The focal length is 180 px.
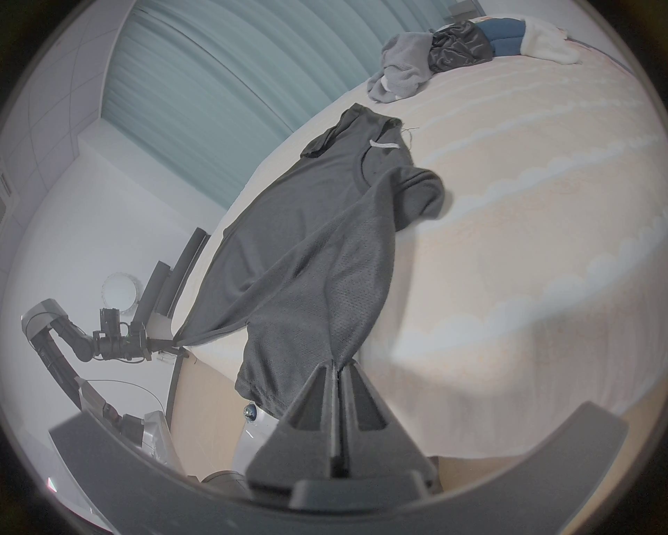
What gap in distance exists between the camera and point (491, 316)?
0.069m

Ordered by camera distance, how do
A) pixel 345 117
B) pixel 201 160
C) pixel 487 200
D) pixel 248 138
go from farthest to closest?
1. pixel 201 160
2. pixel 248 138
3. pixel 345 117
4. pixel 487 200

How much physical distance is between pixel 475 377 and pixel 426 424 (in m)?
0.033

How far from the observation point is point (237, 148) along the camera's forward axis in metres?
1.607

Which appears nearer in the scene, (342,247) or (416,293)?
(416,293)

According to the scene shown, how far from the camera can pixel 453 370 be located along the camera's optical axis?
0.070 meters

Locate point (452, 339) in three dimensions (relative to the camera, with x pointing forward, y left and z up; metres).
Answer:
(0.076, -0.059, -0.036)

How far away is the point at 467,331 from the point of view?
2.89 inches

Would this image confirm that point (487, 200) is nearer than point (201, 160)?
Yes

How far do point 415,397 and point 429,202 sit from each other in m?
0.120

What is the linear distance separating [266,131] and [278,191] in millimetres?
1655

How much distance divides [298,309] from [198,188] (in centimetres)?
285.2

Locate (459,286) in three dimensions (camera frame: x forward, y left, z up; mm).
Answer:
(86, -68, -10)

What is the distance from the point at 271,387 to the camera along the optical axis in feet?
0.399

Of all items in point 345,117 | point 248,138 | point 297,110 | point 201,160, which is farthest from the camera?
point 201,160

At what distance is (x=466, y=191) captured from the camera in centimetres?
10.7

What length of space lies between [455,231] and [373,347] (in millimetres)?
89

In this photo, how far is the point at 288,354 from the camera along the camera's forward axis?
126mm

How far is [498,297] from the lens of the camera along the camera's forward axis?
70 mm

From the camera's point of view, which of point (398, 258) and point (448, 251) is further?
point (398, 258)

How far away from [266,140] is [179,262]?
1692 millimetres

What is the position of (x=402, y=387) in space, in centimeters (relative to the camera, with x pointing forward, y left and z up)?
(8.1, -3.6, -6.2)

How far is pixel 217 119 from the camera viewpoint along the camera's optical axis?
130.2 centimetres
